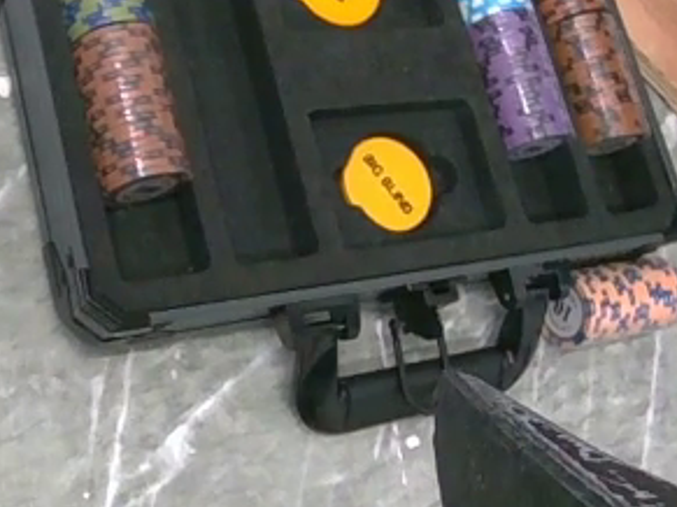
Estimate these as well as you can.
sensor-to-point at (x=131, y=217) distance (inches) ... 16.7
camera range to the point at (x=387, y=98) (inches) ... 19.2
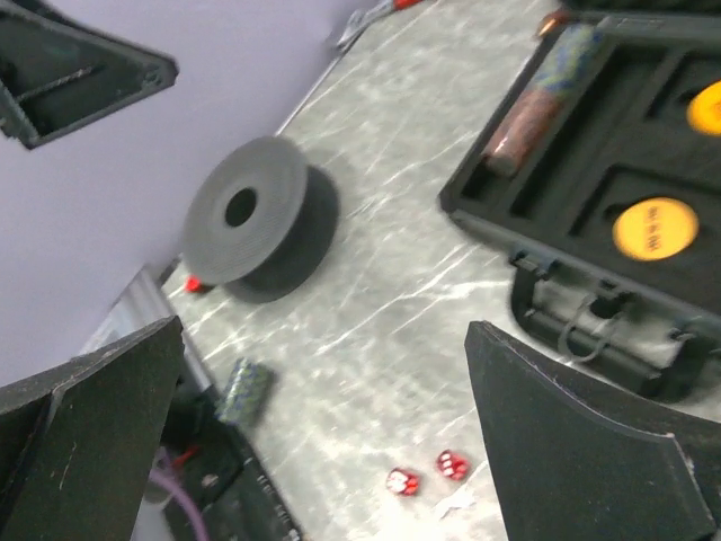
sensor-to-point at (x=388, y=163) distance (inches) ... 22.6
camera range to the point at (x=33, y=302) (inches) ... 26.8
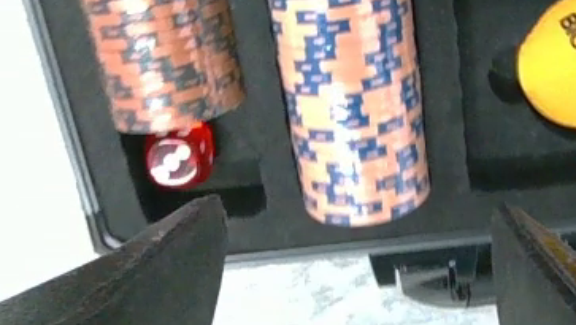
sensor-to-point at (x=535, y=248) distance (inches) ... 4.3
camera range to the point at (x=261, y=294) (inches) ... 11.7
